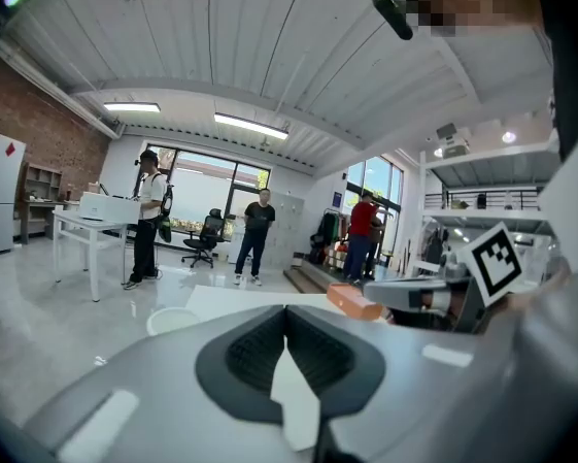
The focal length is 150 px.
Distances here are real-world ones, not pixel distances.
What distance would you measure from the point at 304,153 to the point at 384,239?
454.6 cm

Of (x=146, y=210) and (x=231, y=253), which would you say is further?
(x=231, y=253)

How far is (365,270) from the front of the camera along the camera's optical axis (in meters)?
3.317

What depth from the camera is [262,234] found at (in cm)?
250.4

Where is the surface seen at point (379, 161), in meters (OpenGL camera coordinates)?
(3.610, 2.751, -5.387)

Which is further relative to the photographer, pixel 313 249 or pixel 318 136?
pixel 313 249

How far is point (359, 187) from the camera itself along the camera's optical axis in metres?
5.022

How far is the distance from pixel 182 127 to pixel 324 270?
182.78 inches

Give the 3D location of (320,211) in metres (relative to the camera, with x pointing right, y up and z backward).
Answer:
(0.928, 0.566, -4.440)

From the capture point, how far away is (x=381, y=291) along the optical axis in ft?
0.543

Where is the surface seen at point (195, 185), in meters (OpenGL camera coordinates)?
(-2.408, 1.195, -3.516)

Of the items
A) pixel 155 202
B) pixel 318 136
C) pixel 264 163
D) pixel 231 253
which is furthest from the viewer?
pixel 264 163

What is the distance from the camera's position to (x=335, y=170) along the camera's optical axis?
138.65 inches

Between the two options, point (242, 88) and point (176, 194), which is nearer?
point (242, 88)

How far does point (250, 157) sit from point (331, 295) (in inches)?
151.17

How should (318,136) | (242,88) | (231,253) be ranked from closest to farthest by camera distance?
(242,88) < (318,136) < (231,253)

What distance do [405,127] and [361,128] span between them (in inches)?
27.99

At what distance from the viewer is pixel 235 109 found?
217.5cm

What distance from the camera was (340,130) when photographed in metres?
2.278

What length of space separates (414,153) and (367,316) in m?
6.672

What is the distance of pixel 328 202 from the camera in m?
4.508

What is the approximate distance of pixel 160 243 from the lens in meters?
3.127

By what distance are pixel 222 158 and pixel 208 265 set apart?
2.767m
